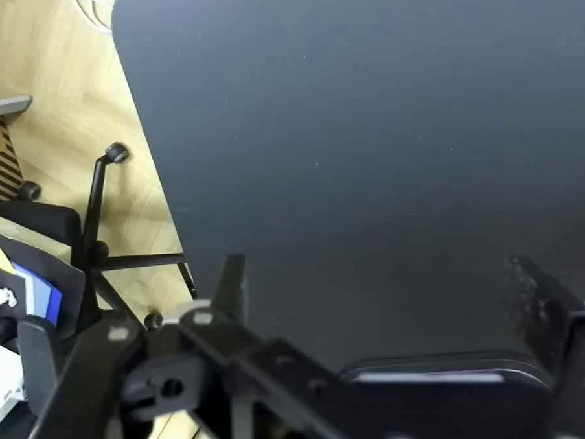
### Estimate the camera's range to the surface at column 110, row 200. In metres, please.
Around 1.749 metres.

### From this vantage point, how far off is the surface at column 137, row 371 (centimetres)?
Around 10.4 centimetres.

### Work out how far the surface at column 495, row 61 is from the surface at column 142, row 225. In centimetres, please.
Around 152.2 centimetres.

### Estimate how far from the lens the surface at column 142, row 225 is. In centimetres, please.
Around 175.3 centimetres.

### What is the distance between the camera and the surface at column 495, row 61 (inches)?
Around 17.0 inches.

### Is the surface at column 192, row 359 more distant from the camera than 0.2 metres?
No.

